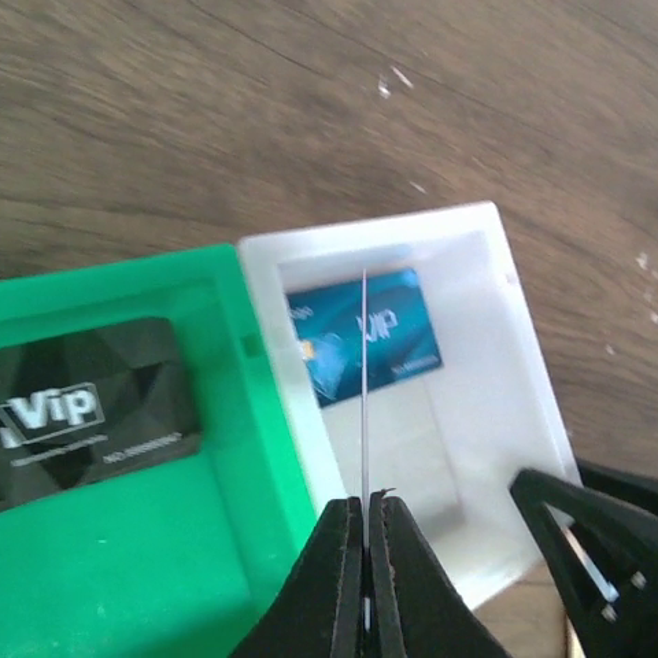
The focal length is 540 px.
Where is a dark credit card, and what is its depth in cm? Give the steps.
Location: (30, 421)
Endpoints: (30, 343), (64, 488)
Size in the image = √((64 − 30)² + (488 − 343)²) = 149 px
Physical size ≈ 5.2 cm
Distance from the camera = focal length × physical size ÷ size in the image = 540 × 5.2 ÷ 149 = 18.8 cm
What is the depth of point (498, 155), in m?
0.36
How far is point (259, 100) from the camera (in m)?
0.28
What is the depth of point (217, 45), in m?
0.27
